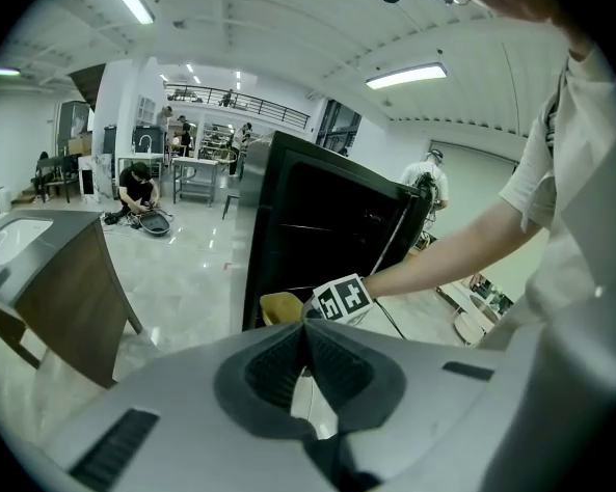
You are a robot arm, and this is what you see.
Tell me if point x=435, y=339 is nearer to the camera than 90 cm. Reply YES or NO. NO
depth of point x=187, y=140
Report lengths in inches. 98.9
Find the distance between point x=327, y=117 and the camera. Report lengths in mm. 5206
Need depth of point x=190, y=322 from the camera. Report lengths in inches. 32.3
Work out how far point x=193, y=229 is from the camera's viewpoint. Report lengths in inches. 67.4
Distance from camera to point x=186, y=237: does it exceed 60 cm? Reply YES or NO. YES
